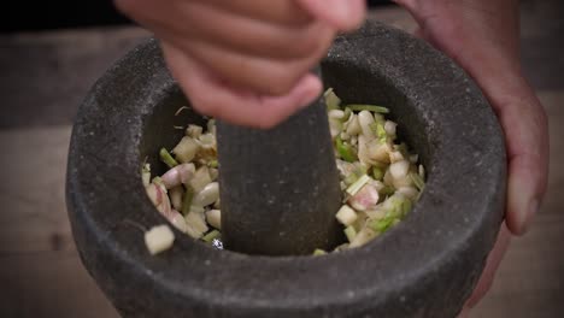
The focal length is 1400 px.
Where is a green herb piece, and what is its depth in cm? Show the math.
Pixel: (368, 107)
Edge pixels: (346, 106), (388, 110)
Span in pixels = sqrt((388 - 346)**2 + (110 - 106)**2) = 42 px
True span ~ 1.9 cm
Distance from the camera = focal length * true span / span in pixels = 1400 * 1.9 / 42 = 63.3 cm
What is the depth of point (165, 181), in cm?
63.3
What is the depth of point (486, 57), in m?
0.687
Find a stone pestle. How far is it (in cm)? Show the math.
Pixel: (280, 186)
Edge pixels: (274, 254), (289, 117)
Span in pixels = sqrt((289 - 274)**2 + (254 - 117)**2) = 138 px
True span ~ 5.7 cm
Distance from the camera = focal length * true span / span in pixels = 1400 * 5.7 / 138 = 57.8 cm
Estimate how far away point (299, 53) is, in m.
0.474
